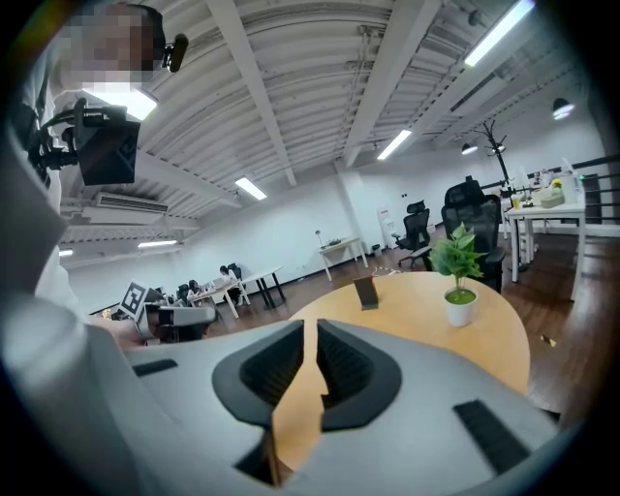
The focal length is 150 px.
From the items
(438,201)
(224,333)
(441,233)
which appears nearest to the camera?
(224,333)

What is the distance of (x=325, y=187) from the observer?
13.486 ft

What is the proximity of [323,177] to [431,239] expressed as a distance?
3483mm

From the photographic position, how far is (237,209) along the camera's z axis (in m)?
4.184

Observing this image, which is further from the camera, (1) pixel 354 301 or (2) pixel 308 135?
(2) pixel 308 135

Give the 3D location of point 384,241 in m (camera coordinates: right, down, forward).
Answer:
(2.253, -0.130, 4.068)

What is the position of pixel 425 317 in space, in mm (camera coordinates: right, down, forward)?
(436, 265, 425)

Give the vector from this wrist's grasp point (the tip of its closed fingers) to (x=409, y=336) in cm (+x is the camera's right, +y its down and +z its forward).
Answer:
(34.5, 25.1, 27.9)

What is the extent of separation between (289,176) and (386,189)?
9.818ft

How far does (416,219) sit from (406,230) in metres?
0.237

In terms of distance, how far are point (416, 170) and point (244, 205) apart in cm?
570.0

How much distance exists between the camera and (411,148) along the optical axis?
150.76 inches

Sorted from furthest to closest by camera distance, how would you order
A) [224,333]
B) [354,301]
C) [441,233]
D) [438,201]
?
[438,201] → [441,233] → [224,333] → [354,301]

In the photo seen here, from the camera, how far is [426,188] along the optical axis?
12.969ft

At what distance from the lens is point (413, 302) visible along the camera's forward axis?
538mm

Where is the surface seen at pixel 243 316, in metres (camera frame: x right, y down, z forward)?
(-1.503, 1.630, 3.032)

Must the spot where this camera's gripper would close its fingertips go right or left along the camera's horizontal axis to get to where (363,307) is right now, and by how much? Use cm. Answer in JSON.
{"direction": "right", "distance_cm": 27.7}

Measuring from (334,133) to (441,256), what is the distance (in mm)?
3372

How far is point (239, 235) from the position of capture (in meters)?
4.263

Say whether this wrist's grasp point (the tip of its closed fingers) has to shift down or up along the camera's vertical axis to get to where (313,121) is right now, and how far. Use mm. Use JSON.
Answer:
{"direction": "up", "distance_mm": 2253}

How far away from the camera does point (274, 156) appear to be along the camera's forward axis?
282.3cm

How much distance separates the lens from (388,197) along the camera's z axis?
13.508 ft

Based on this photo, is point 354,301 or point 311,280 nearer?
point 354,301

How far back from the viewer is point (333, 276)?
11.838 feet

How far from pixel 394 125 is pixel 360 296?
428.1 centimetres

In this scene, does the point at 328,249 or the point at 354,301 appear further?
the point at 328,249

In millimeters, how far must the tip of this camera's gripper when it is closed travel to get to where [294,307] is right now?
2850
